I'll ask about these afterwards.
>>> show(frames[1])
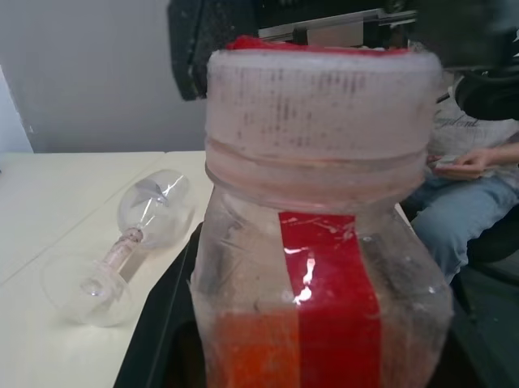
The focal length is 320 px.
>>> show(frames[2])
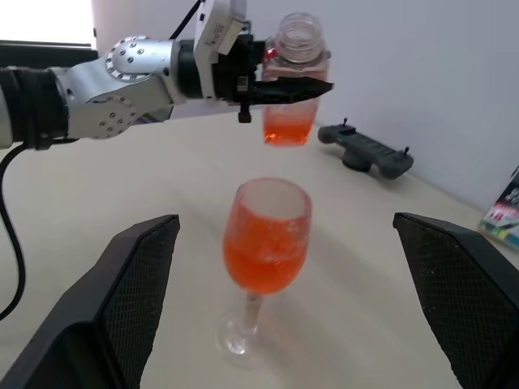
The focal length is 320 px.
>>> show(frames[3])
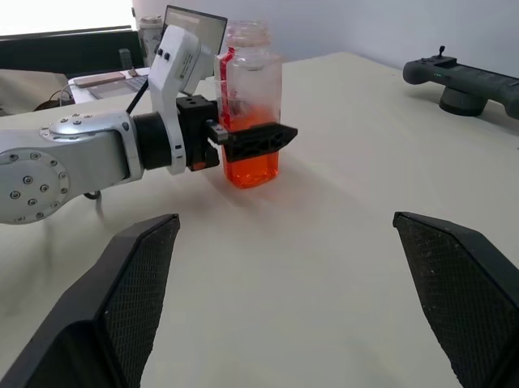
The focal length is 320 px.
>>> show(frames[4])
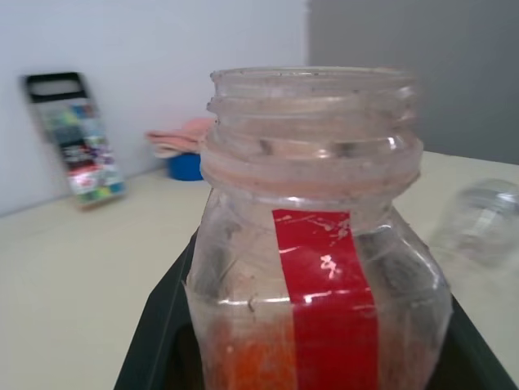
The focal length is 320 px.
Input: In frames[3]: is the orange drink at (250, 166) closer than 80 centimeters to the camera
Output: yes
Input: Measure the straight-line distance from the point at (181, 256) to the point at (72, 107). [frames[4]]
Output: 51.4 centimeters
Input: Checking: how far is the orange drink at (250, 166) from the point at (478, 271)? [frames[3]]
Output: 28.0 centimeters
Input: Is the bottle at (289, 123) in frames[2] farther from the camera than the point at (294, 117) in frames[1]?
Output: yes
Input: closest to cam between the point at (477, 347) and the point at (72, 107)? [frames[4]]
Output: the point at (477, 347)
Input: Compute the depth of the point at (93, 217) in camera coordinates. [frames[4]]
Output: 45.1 centimeters
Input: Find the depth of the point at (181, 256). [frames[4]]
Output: 7.4 centimeters
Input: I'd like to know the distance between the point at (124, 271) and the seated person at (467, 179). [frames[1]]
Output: 92.4 centimeters
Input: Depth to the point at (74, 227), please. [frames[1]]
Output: 38.4 centimeters
